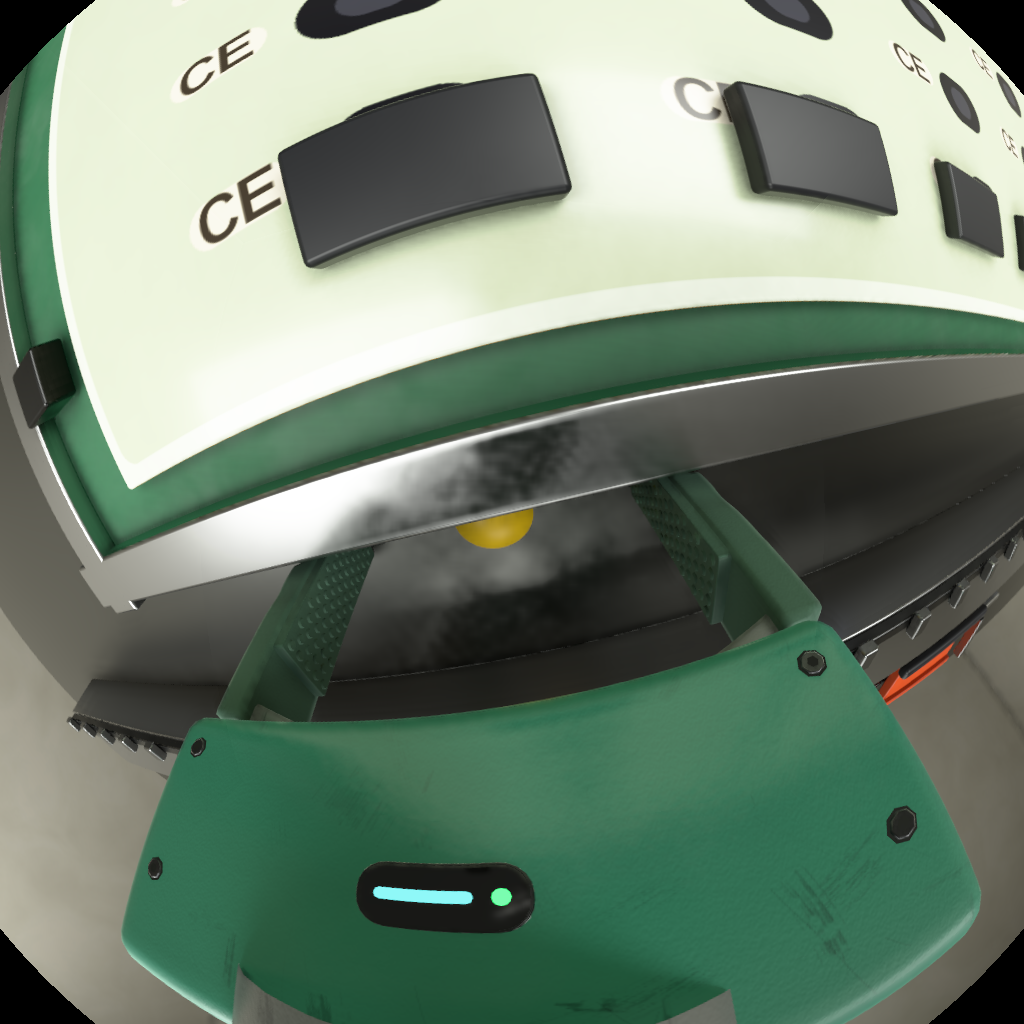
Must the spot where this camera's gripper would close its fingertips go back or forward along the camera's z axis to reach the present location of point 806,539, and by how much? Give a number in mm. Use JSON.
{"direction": "forward", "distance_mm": 20}

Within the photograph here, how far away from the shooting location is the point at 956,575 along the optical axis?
0.410ft

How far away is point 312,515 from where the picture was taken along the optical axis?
0.10 metres

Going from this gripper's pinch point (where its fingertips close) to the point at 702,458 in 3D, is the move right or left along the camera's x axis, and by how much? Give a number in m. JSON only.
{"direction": "right", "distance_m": 0.061}

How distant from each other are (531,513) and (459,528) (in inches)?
1.01

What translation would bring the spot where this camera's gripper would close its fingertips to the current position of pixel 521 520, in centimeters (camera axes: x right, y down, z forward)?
(1.1, 0.6, -1.2)

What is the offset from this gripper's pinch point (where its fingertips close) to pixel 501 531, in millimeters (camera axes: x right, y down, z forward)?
(4, 10, -13)

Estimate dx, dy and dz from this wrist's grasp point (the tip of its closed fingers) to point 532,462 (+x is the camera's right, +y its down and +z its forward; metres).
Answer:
(0.013, -0.009, -0.046)

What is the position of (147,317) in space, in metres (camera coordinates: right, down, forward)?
(-0.106, -0.057, 0.071)

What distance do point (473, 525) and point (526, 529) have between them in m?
0.02

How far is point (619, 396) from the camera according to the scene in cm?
9.4

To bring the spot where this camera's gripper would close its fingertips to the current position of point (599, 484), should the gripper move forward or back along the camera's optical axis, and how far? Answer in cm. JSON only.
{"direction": "back", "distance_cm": 4.2}

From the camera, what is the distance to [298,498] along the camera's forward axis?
0.333 feet

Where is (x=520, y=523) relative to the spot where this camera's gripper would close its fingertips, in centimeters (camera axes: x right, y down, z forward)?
(1.1, 0.7, -1.2)

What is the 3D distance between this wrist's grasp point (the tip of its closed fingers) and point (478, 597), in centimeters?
4.7

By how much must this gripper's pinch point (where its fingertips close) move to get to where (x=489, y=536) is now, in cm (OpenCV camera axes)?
(0.0, 1.2, -1.2)

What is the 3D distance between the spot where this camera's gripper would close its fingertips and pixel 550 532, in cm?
2.7

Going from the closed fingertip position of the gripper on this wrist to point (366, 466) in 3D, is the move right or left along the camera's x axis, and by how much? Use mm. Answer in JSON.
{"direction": "left", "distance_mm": 30}

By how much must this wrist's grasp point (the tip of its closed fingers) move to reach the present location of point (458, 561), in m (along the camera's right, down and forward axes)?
(-0.014, 0.024, 0.013)

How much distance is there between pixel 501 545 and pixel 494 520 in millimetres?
14
